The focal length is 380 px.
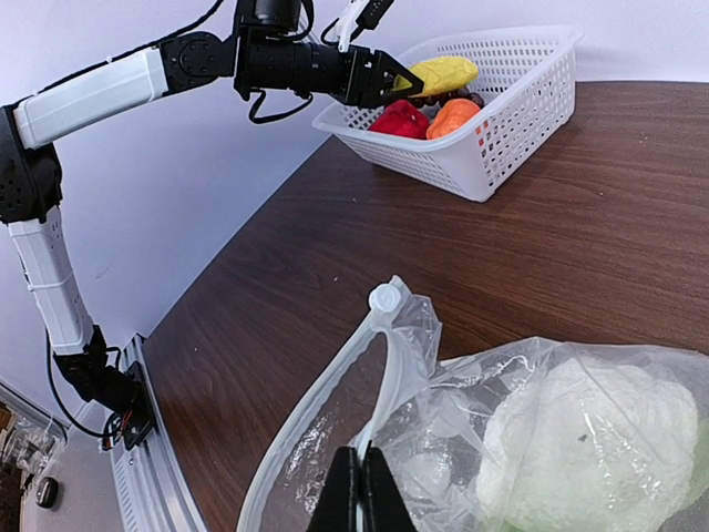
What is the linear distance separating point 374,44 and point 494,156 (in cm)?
49.7

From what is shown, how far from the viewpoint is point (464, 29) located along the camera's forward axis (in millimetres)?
526

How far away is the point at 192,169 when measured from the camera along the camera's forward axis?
68.1cm

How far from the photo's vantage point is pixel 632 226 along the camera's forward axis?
254 mm

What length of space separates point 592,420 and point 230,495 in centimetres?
31.2

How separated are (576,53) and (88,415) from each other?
1.047 meters

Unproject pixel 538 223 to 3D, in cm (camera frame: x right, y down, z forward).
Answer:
(16.4, -3.7, 31.7)

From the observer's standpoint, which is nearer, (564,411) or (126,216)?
(564,411)

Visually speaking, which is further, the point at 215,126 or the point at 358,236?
the point at 215,126

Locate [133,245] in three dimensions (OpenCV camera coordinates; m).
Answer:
(-0.447, -0.036, 0.649)

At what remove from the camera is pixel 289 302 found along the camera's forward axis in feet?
1.481

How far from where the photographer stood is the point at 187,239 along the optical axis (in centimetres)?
71.1

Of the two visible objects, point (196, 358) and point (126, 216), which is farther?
point (126, 216)

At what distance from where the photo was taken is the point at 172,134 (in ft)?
2.096

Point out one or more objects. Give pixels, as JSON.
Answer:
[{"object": "zip-top bag", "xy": [487, 388]}]

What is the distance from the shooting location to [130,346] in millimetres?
667

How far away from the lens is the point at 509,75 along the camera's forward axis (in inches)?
17.74

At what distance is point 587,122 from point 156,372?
27.86 inches
